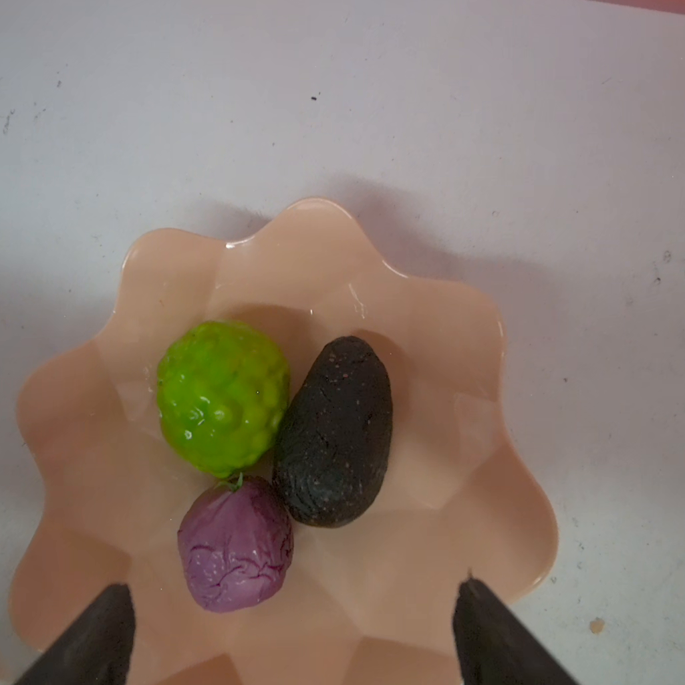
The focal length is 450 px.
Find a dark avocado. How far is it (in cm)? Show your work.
Pixel: (335, 426)
Edge pixels: (281, 423), (390, 439)
Size in pixels = sqrt((390 - 281)^2 + (439 - 423)^2) = 110 px
Real size: about 5.4 cm
Depth = focal length * real size / size in pixels = 450 * 5.4 / 110 = 22.1 cm
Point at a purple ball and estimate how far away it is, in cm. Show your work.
Pixel: (237, 526)
Edge pixels: (181, 558), (291, 531)
Size in pixels = sqrt((291 - 181)^2 + (558 - 531)^2) = 113 px
Real size: about 5.2 cm
Depth = focal length * real size / size in pixels = 450 * 5.2 / 113 = 20.7 cm
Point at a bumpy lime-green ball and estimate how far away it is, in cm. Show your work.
Pixel: (224, 367)
Edge pixels: (157, 399), (287, 399)
Size in pixels = 287 - 157 = 130 px
Real size: about 6.2 cm
Depth = focal length * real size / size in pixels = 450 * 6.2 / 130 = 21.5 cm
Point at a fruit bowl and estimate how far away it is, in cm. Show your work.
Pixel: (322, 671)
Edge pixels: (42, 475), (530, 475)
Size in pixels = 530 - 42 = 488 px
Real size: about 23.6 cm
Depth = focal length * real size / size in pixels = 450 * 23.6 / 488 = 21.8 cm
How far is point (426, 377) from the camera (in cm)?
23.9
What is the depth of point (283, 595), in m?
0.239
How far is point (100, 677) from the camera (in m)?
0.075
